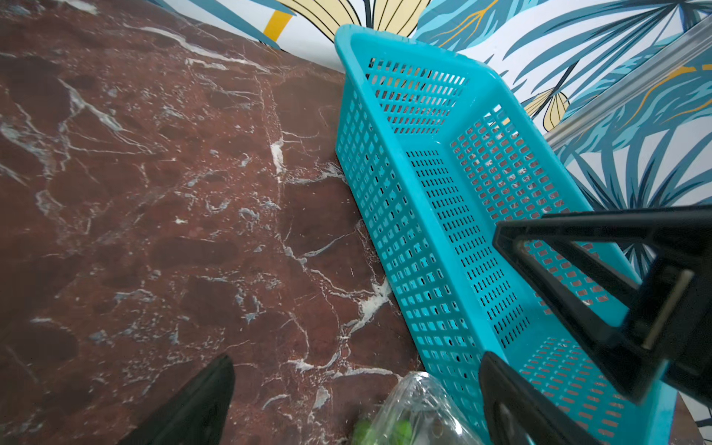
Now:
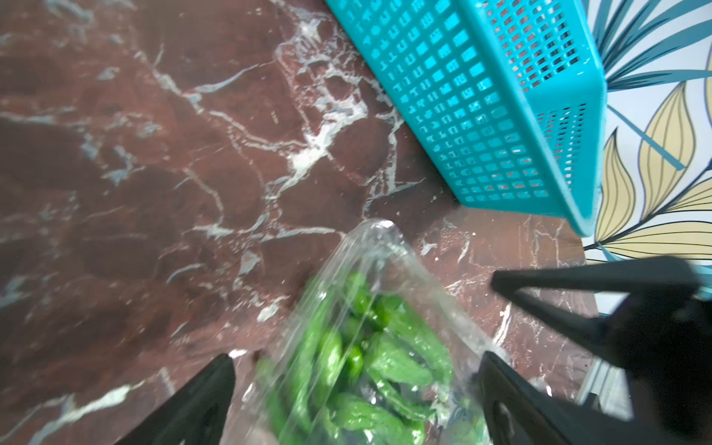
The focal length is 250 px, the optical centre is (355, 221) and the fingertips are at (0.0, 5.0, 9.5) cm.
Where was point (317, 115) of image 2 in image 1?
[381, 269]
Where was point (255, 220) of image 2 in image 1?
[330, 358]
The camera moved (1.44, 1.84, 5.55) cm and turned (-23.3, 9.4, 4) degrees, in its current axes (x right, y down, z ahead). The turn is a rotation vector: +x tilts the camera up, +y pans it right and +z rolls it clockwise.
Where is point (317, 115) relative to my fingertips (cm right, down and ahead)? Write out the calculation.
Same point in image 1: (381, 269)
Lens distortion: small, but non-square pixels can throw off triangulation
Estimated depth ≈ 19.4 cm
Right of the camera ≈ -2.9 cm
Down from the camera ≈ -7.7 cm
Offset = (right, down, depth) - fingertips = (-2.9, -7.7, 19.4) - (0.0, 5.0, 9.5) = (-2.9, -12.7, 9.9) cm
Between the fingers? no
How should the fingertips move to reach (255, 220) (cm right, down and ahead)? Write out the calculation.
Same point in image 1: (330, 358)
Lens distortion: small
Without the rotation = (330, 358) rotated by (23.3, -9.4, -4) degrees = (298, 249)
Disparity in x = 298 - 255 = 43 px
Pixels from centre = 298 - 355 = -57 px
Depth = (focal length × move right - pixels from centre × move ahead) / disparity = (250 × 1.44 - (-57) × 5.55) / 43 = (360 - (-316.35)) / 43 = 676.35 / 43 = 15.7 cm
Right of the camera = (x - centre x) × depth / focal length = (255 - 355) × 15.7 / 250 = -6.3 cm
Down from the camera = (y - centre y) × depth / focal length = (220 - 221) × 15.7 / 250 = -0.1 cm
Offset = (right, down, depth) - fingertips = (-6.3, -0.1, 15.7) - (0.0, 5.0, 9.5) = (-6.3, -5.1, 6.2) cm
Between the fingers? no
